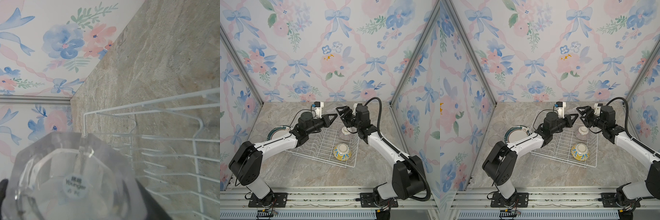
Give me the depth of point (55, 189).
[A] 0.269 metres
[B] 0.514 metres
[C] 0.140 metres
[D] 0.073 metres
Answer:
D
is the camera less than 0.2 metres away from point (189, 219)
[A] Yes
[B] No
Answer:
B
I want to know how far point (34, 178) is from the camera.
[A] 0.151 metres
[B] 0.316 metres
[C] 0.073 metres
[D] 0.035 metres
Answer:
C
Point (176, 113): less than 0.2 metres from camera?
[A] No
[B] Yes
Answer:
A
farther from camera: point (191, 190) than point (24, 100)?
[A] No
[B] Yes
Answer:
A
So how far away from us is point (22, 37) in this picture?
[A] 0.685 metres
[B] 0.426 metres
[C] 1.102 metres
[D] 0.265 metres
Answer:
B
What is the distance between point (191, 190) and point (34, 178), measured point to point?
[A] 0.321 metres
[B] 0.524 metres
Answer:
A
